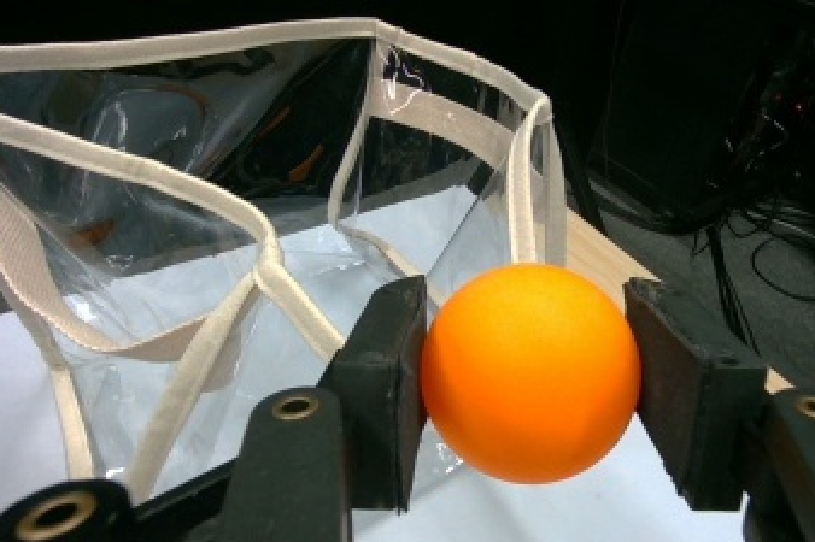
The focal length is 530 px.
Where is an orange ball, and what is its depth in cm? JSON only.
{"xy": [529, 357], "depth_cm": 8.4}
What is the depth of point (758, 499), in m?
0.07
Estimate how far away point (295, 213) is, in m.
0.39
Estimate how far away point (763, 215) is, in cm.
171.7
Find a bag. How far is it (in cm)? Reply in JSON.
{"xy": [235, 174], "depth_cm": 33.2}
